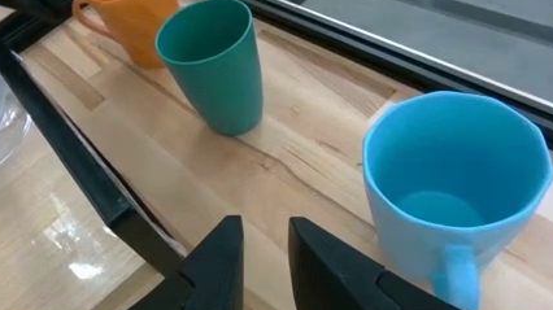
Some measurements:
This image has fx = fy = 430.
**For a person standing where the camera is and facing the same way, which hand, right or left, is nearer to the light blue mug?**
right

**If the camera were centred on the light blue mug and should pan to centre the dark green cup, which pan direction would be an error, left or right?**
right

